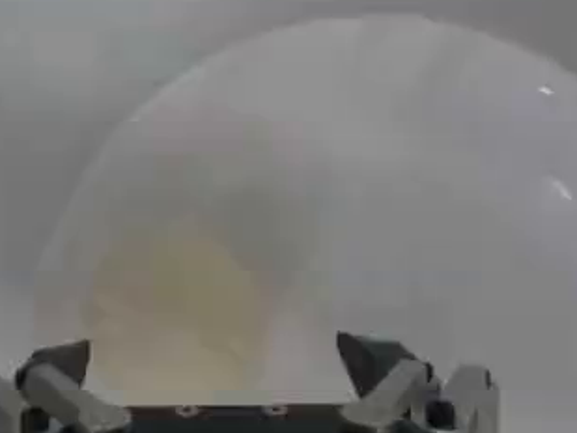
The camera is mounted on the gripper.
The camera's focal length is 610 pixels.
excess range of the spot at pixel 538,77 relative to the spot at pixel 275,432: 6.4 inches
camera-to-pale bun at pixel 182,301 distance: 10.8 inches
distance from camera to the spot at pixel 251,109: 10.9 inches
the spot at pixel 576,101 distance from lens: 11.5 inches
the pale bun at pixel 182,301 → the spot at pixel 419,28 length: 6.3 inches
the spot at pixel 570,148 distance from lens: 11.7 inches
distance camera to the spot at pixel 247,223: 11.1 inches
